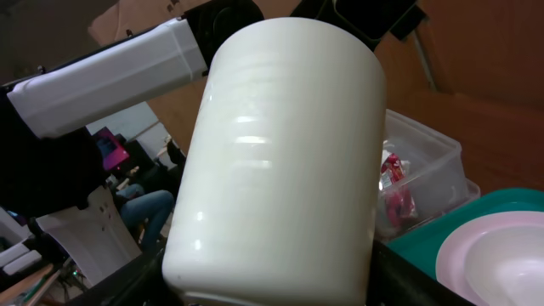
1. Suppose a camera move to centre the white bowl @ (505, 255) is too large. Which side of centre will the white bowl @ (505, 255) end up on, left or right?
left
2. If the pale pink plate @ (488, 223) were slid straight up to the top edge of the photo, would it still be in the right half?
yes
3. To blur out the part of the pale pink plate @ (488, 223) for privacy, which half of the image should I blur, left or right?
right
